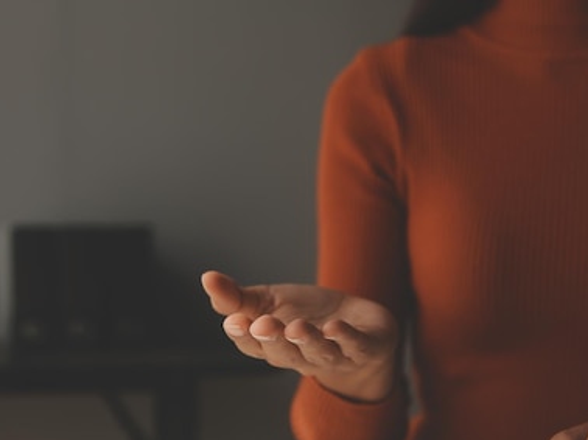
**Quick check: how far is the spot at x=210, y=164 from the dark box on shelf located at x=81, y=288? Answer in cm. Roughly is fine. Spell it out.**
thirty-seven centimetres

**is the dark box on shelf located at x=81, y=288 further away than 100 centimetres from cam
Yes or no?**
yes

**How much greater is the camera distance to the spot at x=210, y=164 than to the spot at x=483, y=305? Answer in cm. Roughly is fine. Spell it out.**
one hundred thirty-eight centimetres

